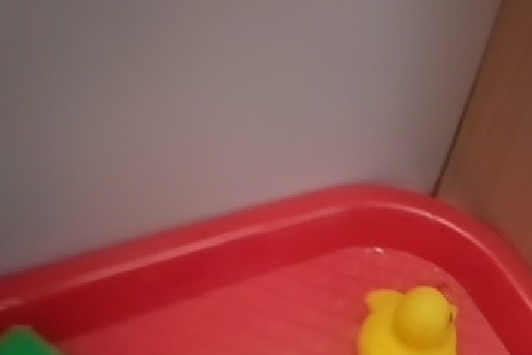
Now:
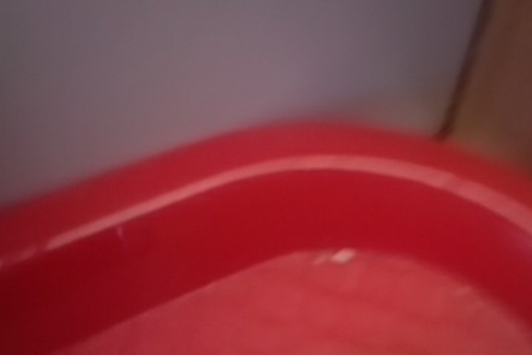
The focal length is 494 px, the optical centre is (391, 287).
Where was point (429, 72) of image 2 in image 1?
[428, 158]
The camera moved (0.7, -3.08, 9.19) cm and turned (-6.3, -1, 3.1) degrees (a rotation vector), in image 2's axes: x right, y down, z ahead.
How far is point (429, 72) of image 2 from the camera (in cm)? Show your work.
Match in image 1: (428, 158)
Lens distortion: small
Without the rotation = (428, 158) rotated by (6.3, 1, -3.1) degrees = (429, 96)
Shift in y = 96 - 72 = 24 px
Pixels from centre = 96 - 287 = -191 px
Depth = (focal length * move down - pixels from centre * move ahead) / shift = (494 * (-3.08) - (-191) * 9.19) / 24 = (-1521.52 - (-1755.29)) / 24 = 233.77 / 24 = 9.7 cm
